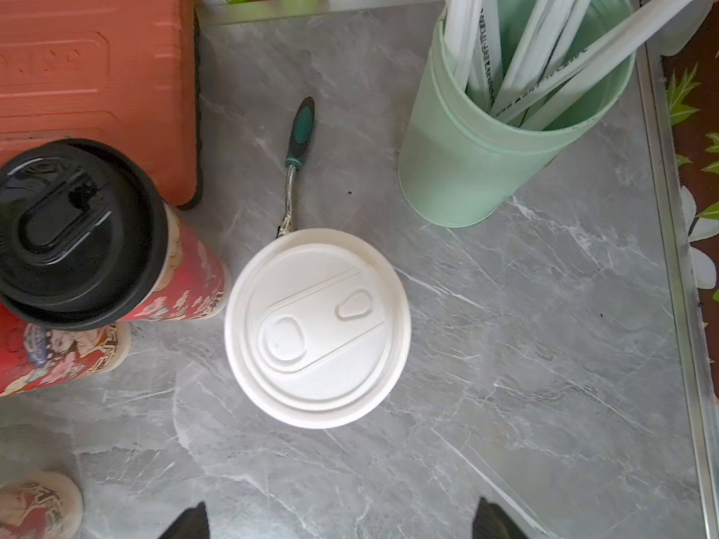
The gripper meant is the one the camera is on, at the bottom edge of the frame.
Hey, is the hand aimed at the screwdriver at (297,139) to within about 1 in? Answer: Nope
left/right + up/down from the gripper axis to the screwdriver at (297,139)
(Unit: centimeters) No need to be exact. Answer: You'd move 4 cm left and 7 cm up.
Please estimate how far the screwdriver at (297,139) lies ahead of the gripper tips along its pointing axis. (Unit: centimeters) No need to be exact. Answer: Around 31 cm forward.
